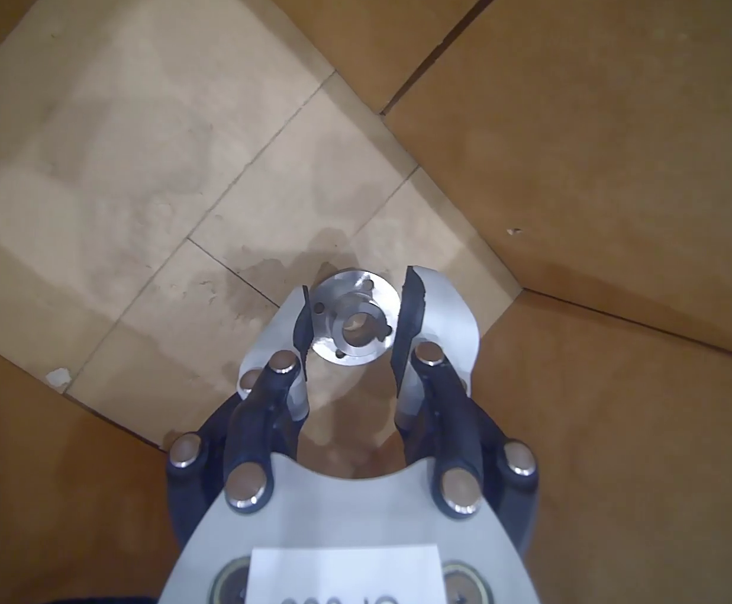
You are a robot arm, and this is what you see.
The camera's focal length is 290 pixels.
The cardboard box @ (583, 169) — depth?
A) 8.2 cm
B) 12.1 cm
A
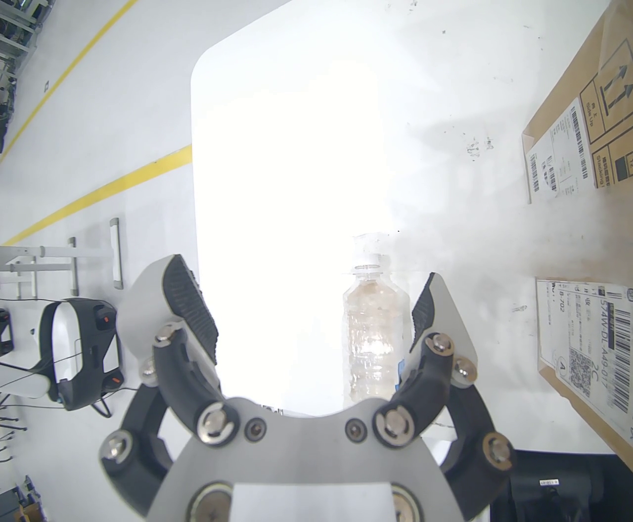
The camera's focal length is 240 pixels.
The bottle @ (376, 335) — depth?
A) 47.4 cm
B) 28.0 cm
B
